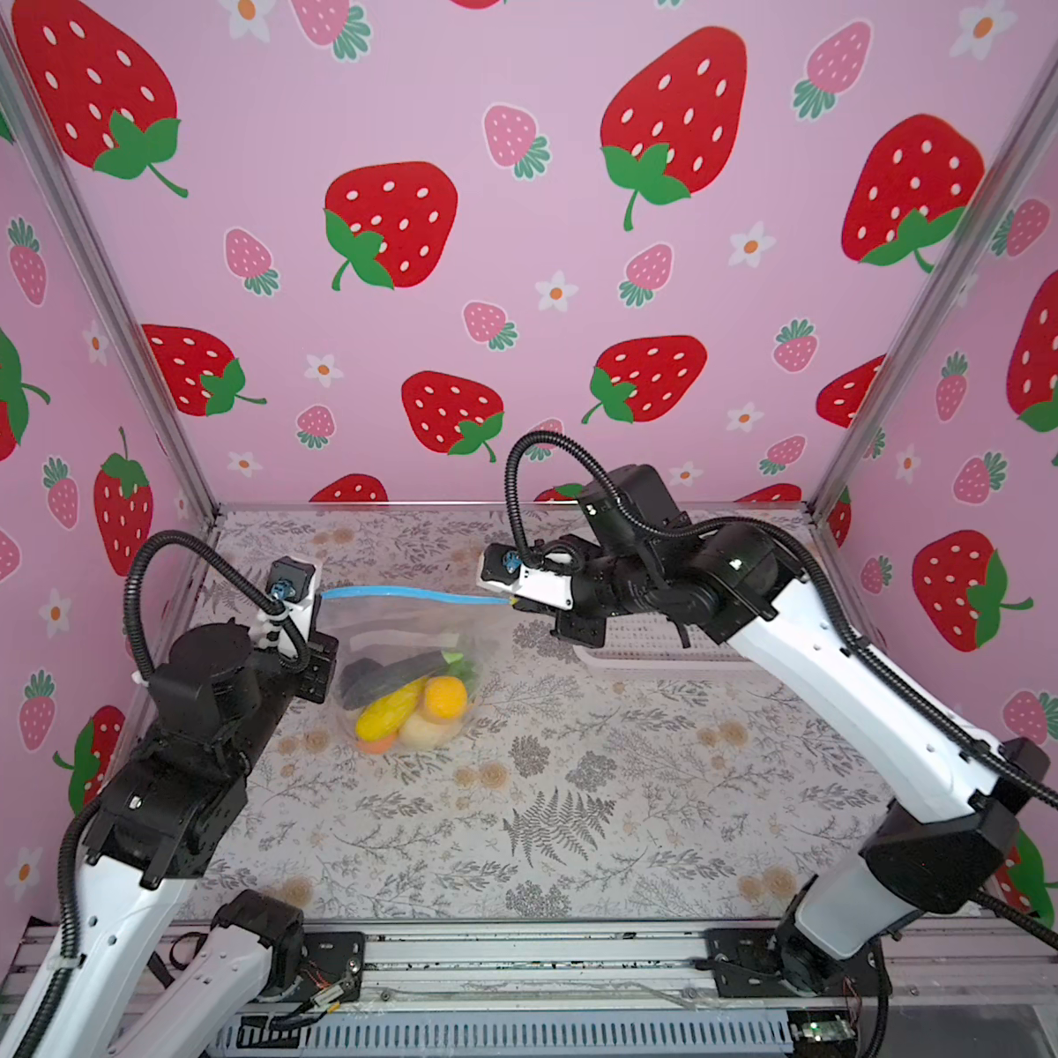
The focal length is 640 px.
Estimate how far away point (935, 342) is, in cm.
97.4
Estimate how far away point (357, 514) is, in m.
1.240
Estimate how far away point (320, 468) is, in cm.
120.5
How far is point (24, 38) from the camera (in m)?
0.721
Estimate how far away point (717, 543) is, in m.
0.488
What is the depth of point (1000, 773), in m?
0.415
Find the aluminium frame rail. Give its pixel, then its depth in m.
(428, 994), 0.743 m
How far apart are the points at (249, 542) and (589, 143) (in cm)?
83.6
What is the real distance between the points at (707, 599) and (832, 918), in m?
0.379
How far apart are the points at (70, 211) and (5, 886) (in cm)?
83.4
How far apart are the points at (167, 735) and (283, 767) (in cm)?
47.6
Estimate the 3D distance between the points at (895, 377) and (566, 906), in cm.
94.3
